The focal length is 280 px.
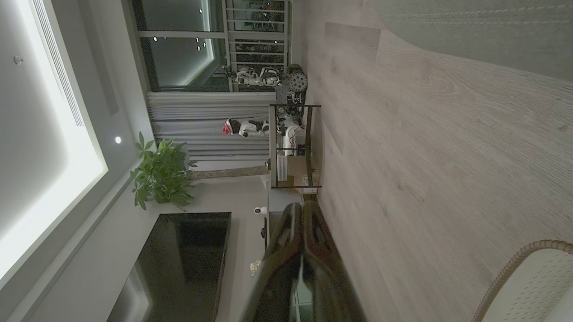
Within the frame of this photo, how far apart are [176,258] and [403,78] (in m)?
2.46

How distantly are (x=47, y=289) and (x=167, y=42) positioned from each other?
3111 millimetres

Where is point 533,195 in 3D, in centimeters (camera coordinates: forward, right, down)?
(49.7, 46.4, 6.4)

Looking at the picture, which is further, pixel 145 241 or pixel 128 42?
pixel 128 42

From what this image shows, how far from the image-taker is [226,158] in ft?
13.93

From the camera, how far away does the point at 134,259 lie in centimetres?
267.8

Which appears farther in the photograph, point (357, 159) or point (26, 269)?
point (26, 269)

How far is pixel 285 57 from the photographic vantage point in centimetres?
398.8

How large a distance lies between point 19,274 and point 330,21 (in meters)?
3.18

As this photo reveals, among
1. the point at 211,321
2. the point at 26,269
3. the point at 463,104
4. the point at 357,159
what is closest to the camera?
the point at 463,104

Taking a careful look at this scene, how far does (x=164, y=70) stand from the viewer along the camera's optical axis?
4.06 meters

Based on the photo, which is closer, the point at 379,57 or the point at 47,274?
the point at 379,57

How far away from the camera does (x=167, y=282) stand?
2379mm

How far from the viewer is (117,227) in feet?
10.08

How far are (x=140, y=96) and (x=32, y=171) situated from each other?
5.160ft

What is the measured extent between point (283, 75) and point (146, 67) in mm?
1968

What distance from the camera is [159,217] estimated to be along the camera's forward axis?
124.48 inches

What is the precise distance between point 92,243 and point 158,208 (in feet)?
2.28

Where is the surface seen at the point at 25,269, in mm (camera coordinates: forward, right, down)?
(2363, -2177, 906)

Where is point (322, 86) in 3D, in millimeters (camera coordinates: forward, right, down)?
(2431, 320, -644)

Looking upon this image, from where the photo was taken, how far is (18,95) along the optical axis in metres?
2.56

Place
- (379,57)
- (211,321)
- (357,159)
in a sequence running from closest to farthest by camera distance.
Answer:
1. (379,57)
2. (357,159)
3. (211,321)

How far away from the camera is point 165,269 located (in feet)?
8.22
